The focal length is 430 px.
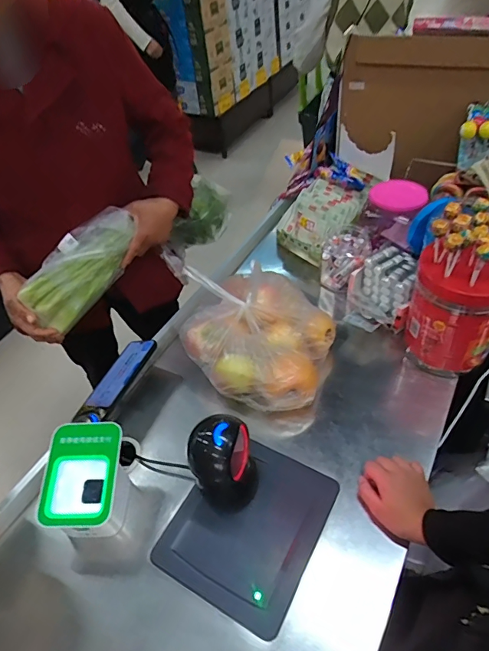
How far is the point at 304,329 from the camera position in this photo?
76.8 cm

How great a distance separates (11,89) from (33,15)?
0.126 metres

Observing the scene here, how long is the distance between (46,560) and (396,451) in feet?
1.797

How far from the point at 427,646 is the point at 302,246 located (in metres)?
0.782

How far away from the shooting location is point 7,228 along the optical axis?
0.884 m

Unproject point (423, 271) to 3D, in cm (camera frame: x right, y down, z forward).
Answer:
(27.6, -8.3, 66.2)

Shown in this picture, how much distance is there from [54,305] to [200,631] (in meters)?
0.608

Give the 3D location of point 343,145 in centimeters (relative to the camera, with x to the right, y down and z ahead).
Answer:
(24.8, -45.1, 107.4)

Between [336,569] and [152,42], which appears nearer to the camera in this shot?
[336,569]

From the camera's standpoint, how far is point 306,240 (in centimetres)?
101.5

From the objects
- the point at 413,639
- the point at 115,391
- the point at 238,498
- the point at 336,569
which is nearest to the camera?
the point at 413,639

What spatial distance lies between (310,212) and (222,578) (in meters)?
0.733

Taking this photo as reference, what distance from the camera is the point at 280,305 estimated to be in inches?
29.52

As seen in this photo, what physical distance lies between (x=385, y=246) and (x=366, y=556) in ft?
1.841

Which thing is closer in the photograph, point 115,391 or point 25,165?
point 115,391

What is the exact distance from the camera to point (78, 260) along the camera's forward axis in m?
0.830

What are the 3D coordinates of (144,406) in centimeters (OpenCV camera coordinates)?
(-18.4, 14.9, 79.1)

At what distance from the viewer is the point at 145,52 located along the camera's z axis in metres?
2.373

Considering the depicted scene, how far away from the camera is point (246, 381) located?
2.342ft

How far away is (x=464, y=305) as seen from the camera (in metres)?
0.642

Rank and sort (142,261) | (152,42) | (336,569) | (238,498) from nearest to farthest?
(336,569) < (238,498) < (142,261) < (152,42)

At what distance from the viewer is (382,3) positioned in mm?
1481

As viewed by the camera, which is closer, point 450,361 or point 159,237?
point 450,361
